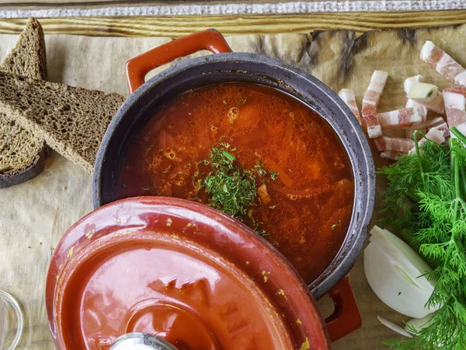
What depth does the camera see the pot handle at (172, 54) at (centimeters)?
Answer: Somewhere near 49.1 cm.
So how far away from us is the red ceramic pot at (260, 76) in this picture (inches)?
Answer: It's 19.0 in away.
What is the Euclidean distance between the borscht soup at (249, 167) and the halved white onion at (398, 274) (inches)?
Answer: Close to 5.3 in.
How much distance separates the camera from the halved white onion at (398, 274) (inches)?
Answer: Its depth is about 20.3 in.
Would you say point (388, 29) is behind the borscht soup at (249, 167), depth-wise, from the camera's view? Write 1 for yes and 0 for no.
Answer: 1
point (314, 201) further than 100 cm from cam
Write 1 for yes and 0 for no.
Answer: 0
